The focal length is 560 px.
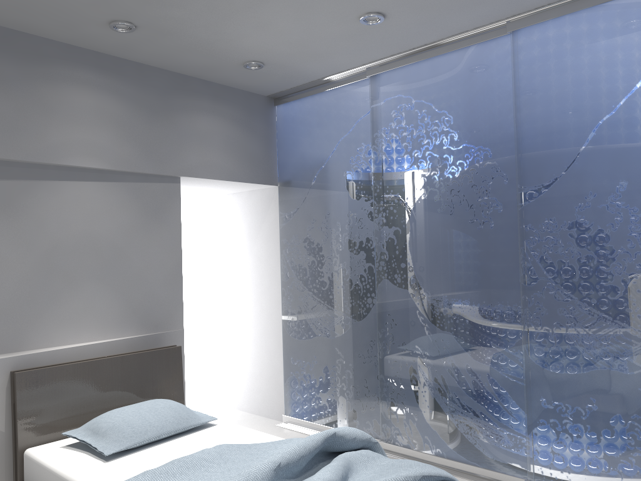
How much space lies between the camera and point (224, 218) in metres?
5.24

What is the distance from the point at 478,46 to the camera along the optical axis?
341 centimetres

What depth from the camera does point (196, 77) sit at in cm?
412

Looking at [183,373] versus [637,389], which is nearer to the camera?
[637,389]

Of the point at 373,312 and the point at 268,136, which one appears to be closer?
the point at 373,312

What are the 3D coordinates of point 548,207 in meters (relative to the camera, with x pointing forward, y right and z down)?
(3.10, 1.27, -0.18)

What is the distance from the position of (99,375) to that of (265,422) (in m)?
1.80

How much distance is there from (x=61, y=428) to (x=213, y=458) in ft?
3.65

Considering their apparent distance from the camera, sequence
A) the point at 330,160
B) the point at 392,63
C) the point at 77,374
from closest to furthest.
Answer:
the point at 77,374 → the point at 392,63 → the point at 330,160

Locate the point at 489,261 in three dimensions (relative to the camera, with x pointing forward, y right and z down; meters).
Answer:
(3.36, 1.03, 0.13)

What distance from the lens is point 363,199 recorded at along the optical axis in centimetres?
407

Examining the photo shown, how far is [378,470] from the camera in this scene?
2.42 metres

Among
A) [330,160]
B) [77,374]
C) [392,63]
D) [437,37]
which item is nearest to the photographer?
[77,374]

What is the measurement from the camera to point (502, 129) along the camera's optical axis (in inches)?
130

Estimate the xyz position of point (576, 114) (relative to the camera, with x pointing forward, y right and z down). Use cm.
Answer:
(299, 138, -68)

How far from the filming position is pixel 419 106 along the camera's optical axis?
370cm

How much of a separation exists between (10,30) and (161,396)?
2.37m

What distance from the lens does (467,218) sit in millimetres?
3463

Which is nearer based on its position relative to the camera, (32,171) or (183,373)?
(32,171)

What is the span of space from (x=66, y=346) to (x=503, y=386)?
8.63ft

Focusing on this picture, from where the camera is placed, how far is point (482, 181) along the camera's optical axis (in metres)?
3.40

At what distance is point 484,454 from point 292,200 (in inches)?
93.3

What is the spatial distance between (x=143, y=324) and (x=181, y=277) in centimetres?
43
